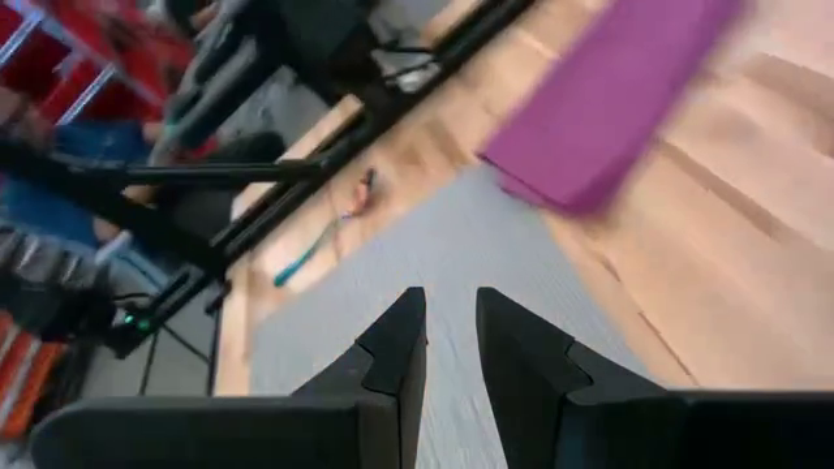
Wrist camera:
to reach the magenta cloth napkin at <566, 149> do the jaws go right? yes
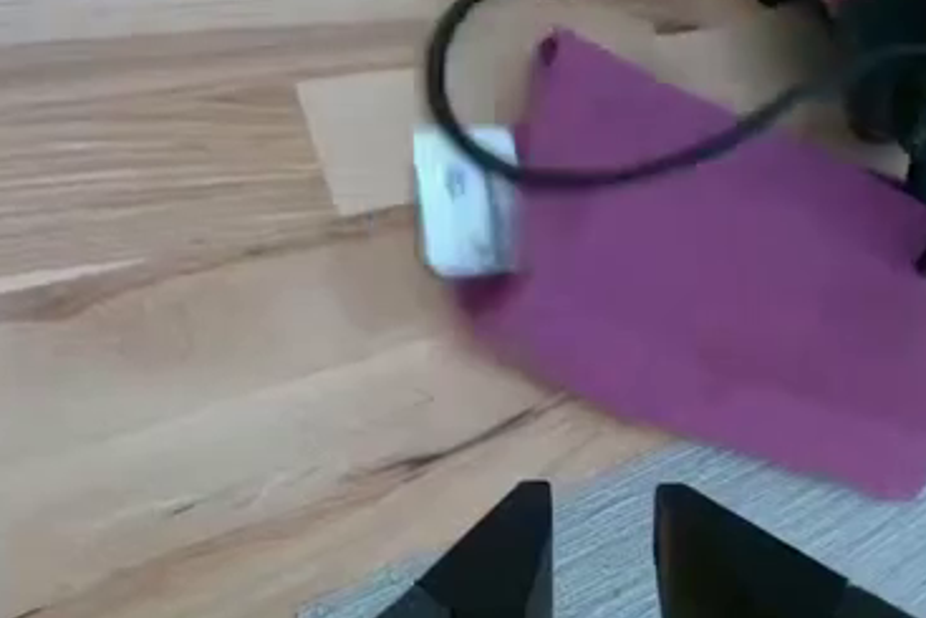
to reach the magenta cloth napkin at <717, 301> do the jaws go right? yes
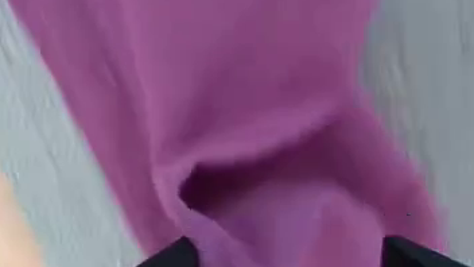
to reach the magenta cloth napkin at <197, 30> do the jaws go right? no
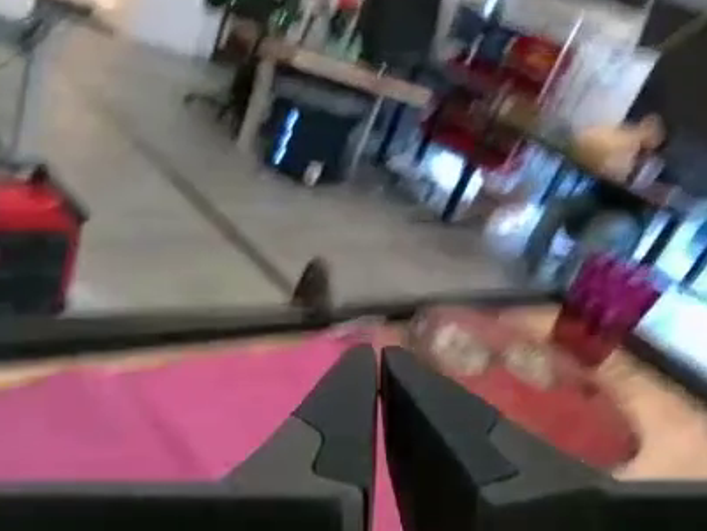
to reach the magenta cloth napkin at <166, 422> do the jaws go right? no
